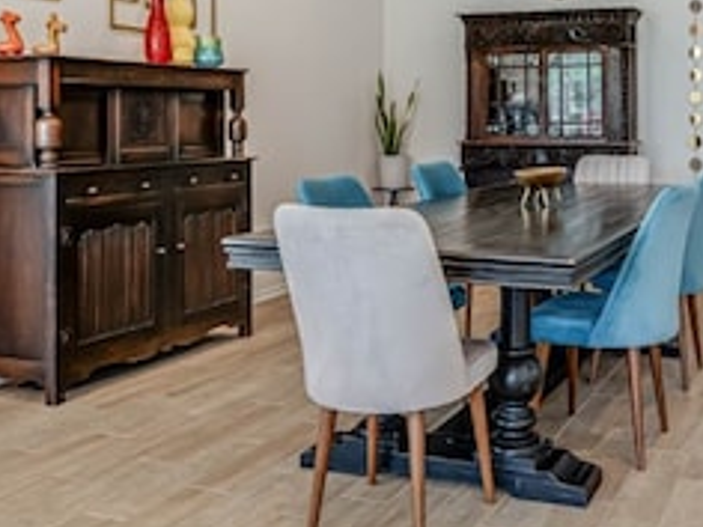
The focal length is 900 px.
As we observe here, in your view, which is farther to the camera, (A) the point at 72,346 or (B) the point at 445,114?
(B) the point at 445,114

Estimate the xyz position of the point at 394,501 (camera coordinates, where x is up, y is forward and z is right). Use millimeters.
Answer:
(-673, 2750, 147)

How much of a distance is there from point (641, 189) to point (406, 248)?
2.31 meters

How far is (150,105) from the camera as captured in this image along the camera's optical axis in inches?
169

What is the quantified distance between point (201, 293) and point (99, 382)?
1.91 ft

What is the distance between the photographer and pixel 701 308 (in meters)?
4.91

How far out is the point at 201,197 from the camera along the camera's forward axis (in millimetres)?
4457

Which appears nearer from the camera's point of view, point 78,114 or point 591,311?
point 591,311

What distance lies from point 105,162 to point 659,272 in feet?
7.95

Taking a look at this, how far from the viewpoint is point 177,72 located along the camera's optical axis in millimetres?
4276

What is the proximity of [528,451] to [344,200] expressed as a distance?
1.38 m

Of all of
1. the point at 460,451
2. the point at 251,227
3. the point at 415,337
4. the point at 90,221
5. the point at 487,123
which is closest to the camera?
the point at 415,337

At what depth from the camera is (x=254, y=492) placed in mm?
2912

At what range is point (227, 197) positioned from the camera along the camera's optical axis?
4597 millimetres

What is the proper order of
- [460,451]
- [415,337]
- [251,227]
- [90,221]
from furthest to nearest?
1. [251,227]
2. [90,221]
3. [460,451]
4. [415,337]

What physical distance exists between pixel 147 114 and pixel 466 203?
1.53m

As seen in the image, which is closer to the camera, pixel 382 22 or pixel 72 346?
pixel 72 346

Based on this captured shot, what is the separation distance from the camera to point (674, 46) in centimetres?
557

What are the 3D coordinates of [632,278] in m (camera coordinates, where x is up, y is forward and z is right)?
(-0.05, 2.74, 0.88)

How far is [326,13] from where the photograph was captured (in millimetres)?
5960

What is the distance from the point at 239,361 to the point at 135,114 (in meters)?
1.19

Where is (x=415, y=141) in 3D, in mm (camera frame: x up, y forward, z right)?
(894, 6581, 476)

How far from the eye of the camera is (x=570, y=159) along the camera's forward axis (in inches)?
223
